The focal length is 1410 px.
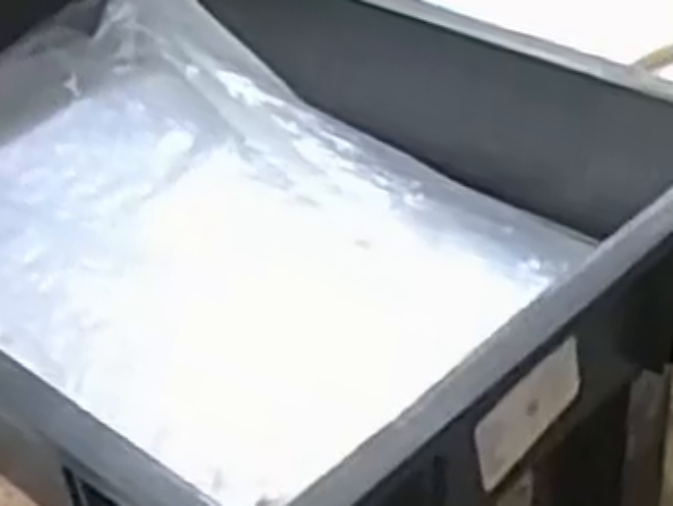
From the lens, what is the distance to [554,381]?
0.535 meters

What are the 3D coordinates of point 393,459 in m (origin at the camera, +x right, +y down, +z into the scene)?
(0.018, 0.066, 0.451)

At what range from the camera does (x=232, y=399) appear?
60.1 cm

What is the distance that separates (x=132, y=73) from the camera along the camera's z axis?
82.6 cm

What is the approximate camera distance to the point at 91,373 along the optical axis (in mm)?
622

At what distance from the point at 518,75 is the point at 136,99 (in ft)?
0.739

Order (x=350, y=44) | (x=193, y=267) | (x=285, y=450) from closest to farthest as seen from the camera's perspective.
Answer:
(x=285, y=450) < (x=193, y=267) < (x=350, y=44)

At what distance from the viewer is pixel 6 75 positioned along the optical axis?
0.799m

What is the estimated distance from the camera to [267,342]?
624mm

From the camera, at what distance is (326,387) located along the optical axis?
0.597 metres

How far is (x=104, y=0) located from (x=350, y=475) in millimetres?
458

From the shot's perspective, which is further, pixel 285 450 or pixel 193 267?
pixel 193 267

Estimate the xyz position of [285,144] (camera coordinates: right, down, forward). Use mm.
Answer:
(-26, -56, 729)

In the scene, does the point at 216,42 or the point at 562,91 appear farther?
the point at 216,42

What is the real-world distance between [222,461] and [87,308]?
117 millimetres

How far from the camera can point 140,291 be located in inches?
26.00

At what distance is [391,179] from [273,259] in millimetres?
77

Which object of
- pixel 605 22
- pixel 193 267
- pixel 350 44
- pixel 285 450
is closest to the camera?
pixel 285 450

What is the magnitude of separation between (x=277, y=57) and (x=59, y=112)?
13.1 centimetres

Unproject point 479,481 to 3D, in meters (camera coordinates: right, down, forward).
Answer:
(0.052, 0.083, 0.516)

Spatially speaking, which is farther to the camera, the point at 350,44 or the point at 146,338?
the point at 350,44

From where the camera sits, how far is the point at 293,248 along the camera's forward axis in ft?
2.200

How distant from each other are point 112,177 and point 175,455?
214mm
